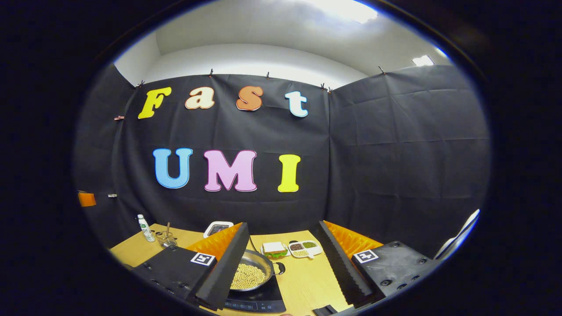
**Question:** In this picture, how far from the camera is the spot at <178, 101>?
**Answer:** 756 millimetres or so.

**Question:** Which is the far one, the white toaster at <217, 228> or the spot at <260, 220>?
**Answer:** The spot at <260, 220>.

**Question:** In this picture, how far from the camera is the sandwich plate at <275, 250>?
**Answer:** Maybe 552 millimetres.

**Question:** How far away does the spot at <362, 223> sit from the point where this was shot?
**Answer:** It's roughly 793 millimetres from the lens.

